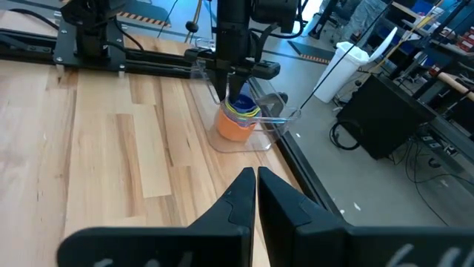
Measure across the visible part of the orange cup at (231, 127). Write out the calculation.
Physical size ≈ 7.2 cm
Opposite edges: (217, 120), (249, 135)
Size in pixels = √((249 - 217)² + (135 - 120)²) = 35 px
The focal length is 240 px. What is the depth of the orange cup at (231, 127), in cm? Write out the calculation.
Distance from the camera = focal length · physical size / size in pixels = 240 · 7.2 / 35 = 49.4 cm
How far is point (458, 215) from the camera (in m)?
2.197
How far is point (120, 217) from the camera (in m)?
0.321
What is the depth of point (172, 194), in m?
0.372
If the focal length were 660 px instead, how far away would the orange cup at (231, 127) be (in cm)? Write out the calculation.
Distance from the camera = focal length · physical size / size in pixels = 660 · 7.2 / 35 = 135.8 cm
